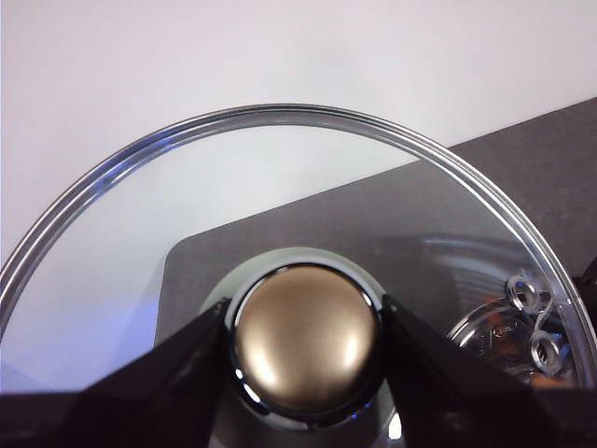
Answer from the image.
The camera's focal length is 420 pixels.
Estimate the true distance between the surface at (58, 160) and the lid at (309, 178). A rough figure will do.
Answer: ~44 cm
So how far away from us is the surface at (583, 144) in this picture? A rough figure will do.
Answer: ~73 cm
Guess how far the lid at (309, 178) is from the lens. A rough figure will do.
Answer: ~79 cm
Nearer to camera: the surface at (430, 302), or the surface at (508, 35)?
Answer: The surface at (430, 302)
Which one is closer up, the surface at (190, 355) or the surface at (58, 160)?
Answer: The surface at (190, 355)
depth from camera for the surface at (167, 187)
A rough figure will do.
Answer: ~77 cm
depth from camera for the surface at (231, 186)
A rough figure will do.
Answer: ~79 cm
